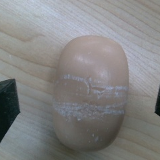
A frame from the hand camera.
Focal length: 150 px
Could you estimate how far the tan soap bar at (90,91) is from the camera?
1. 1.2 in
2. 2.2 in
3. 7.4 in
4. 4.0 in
4

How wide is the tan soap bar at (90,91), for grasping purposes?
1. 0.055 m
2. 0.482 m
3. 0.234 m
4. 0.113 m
1

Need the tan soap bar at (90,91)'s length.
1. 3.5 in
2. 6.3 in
1

